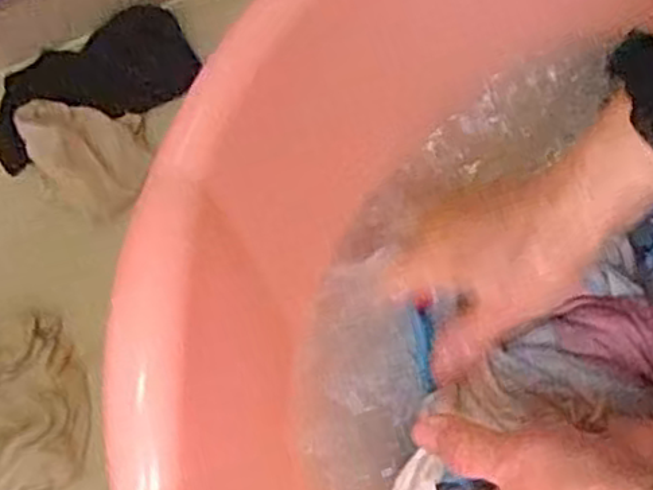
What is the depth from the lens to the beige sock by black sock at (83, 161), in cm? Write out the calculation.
Edges: (27, 155), (152, 155)
Physical size parallel to the image plane: about 7.7 cm
Size in the image = 152 - 27 = 125 px
Focal length: about 880 px
Depth = focal length * physical size / size in the image = 880 * 7.7 / 125 = 54.2 cm
